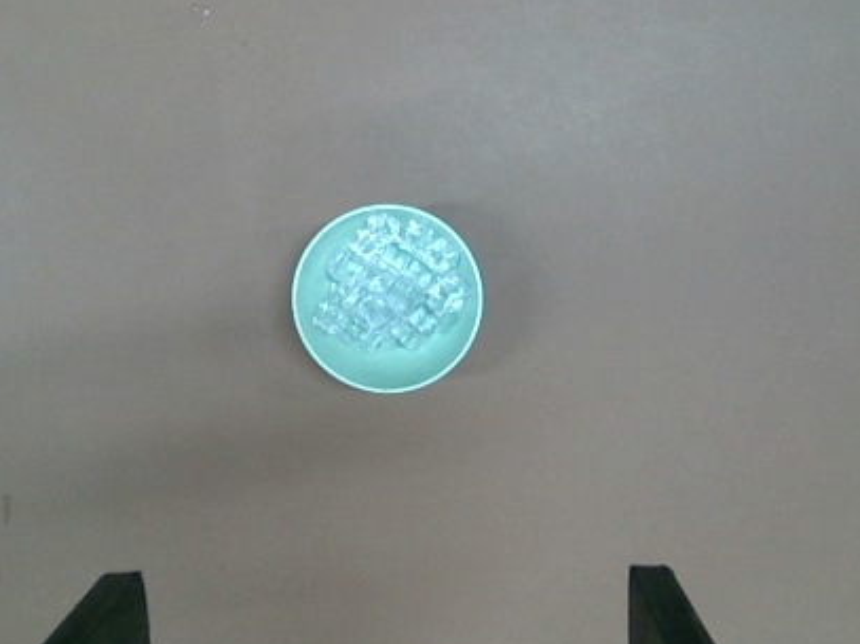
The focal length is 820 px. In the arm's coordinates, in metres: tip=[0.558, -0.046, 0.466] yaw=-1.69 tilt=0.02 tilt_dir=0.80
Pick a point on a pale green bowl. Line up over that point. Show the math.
Pale green bowl: at (387, 372)
Going straight down, the gripper lands at: (430, 305)
Offset right in the image ≈ -0.031 m
Offset up in the image ≈ -0.049 m
Image right, in the arm's axes = (cos(yaw), sin(yaw)) = (cos(-1.69), sin(-1.69)) = (-0.119, -0.993)
Image up, in the arm's axes = (-sin(yaw), cos(yaw)) = (0.993, -0.119)
Move = offset right × image right + offset up × image up = -0.031 × (-0.119, -0.993) + (-0.049) × (0.993, -0.119) = (-0.045, 0.037) m
Target = tip + move = (0.558, -0.046) + (-0.045, 0.037) = (0.513, -0.009) m
Length of the move = √((-0.045)² + 0.037²) = 0.058 m
Lined up before the move (within 0.02 m)? 0.058 ≥ 0.02, so no
